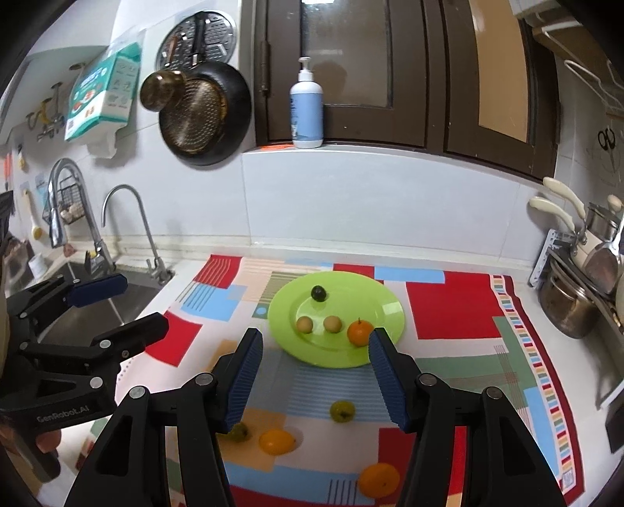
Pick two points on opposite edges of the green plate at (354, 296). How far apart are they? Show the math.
True size ≈ 21.3 cm
Opposite edges: (268, 319), (404, 319)
Apparent size = 404 - 268 = 136 px
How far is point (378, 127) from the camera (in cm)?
41.4
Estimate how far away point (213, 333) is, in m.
0.36
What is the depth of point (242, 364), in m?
0.09
